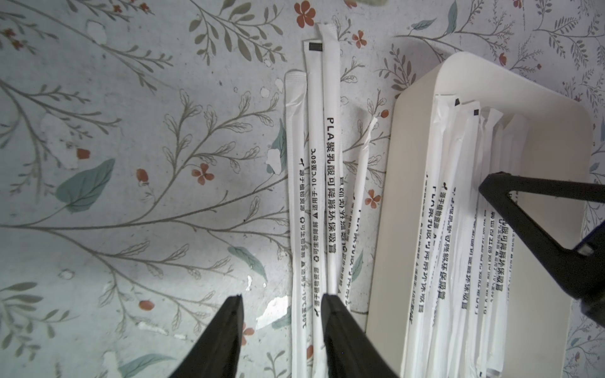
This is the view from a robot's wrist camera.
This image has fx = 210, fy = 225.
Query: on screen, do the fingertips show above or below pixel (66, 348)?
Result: above
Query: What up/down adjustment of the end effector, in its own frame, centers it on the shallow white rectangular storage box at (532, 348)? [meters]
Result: 0.124 down
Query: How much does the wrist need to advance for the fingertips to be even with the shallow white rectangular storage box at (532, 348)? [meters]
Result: 0.048
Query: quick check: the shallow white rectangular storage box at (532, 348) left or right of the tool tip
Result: right
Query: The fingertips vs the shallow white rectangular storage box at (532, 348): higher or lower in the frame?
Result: higher
